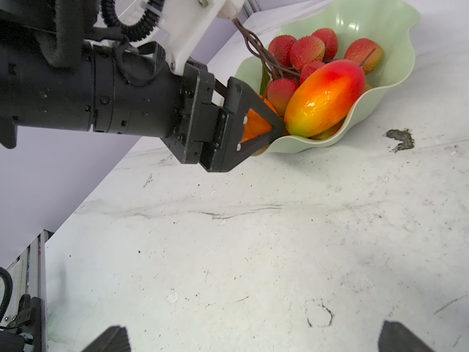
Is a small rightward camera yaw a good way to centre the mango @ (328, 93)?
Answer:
yes
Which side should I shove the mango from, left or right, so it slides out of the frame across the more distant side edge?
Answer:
right
